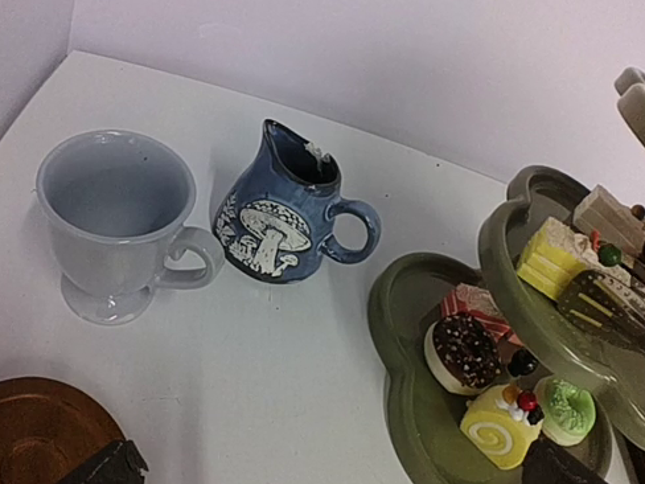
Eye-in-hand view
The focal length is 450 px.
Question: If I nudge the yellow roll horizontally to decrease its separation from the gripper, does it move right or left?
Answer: Left.

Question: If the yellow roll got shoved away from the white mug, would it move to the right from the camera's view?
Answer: Yes.

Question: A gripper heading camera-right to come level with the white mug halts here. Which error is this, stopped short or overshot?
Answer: Overshot.

